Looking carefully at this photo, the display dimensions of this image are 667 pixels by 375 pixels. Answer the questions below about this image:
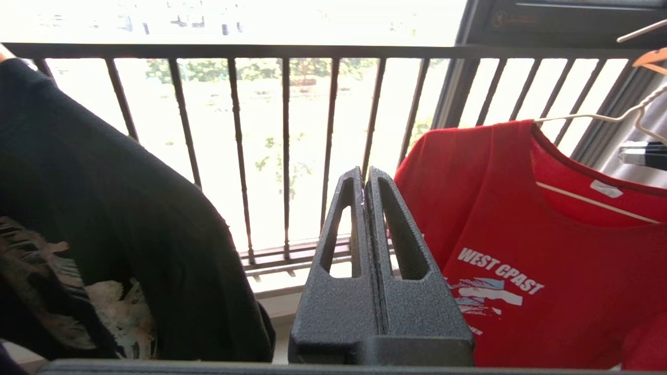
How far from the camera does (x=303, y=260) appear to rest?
52.96 inches

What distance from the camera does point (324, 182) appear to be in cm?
121.4
